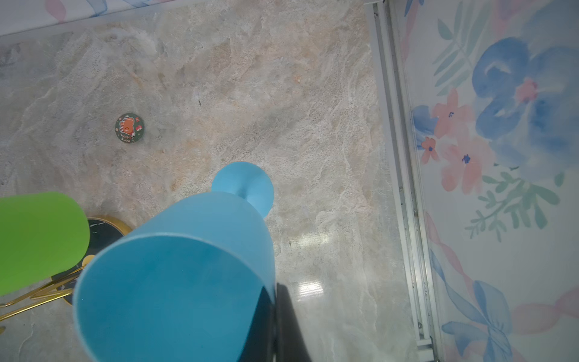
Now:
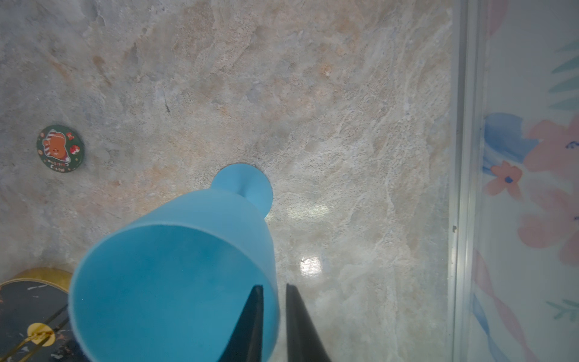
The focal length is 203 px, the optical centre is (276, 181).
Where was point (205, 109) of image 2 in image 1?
[223, 103]
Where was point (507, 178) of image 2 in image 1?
[429, 148]
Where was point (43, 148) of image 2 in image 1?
[119, 127]
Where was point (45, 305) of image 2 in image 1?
[100, 238]
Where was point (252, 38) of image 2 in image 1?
[253, 61]
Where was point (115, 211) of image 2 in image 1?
[157, 171]
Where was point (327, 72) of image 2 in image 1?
[298, 80]
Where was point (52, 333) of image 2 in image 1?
hidden
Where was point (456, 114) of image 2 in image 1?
[385, 104]
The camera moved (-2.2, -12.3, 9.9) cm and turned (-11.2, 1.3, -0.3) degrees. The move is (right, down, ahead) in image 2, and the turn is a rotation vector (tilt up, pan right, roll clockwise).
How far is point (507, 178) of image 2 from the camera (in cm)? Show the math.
In image 1: (429, 148)
Lens distortion: small
Corrected for the turn = (429, 148) rotated by (11.2, -1.3, 0.3) degrees = (430, 107)
Shift in x = 430 - 507 = -77 px
Pixels from centre = 430 - 276 = 154 px
Depth = (focal length × move right - pixels from centre × move ahead) / shift = (203 × (-2.2) - 154 × 9.9) / (-77) = (-446.6 - 1524.6) / (-77) = -1971.2 / (-77) = 25.6 cm
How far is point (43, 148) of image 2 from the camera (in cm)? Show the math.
In image 1: (119, 127)
Lens distortion: small
Corrected for the turn = (119, 127) rotated by (11.2, -1.3, 0.3) degrees = (99, 79)
Shift in y = 79 - 148 = -69 px
Pixels from centre = 79 - 181 = -102 px
Depth = (focal length × move down - pixels from centre × move ahead) / shift = (203 × (-12.3) - (-102) × 9.9) / (-69) = (-2496.9 - (-1009.8)) / (-69) = -1487.1 / (-69) = 21.6 cm
